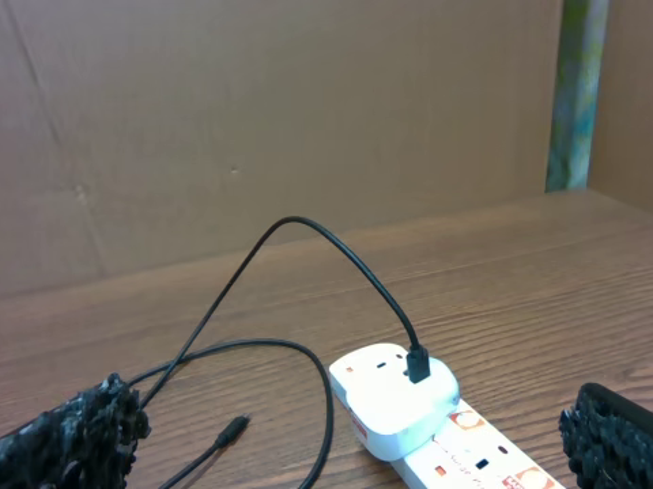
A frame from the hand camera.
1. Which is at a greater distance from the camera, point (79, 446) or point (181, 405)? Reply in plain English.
My answer is point (181, 405).
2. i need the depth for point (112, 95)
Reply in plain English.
About 0.540 m from the camera.
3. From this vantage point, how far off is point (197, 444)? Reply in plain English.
Its depth is about 0.329 m.
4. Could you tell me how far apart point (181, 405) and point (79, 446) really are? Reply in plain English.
0.316 m
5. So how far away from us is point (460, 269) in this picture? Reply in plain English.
That's 0.504 m.
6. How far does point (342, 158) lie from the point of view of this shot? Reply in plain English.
That's 0.611 m.
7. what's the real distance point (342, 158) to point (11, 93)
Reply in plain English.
Approximately 0.391 m.
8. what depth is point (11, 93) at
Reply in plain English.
Looks like 0.524 m.
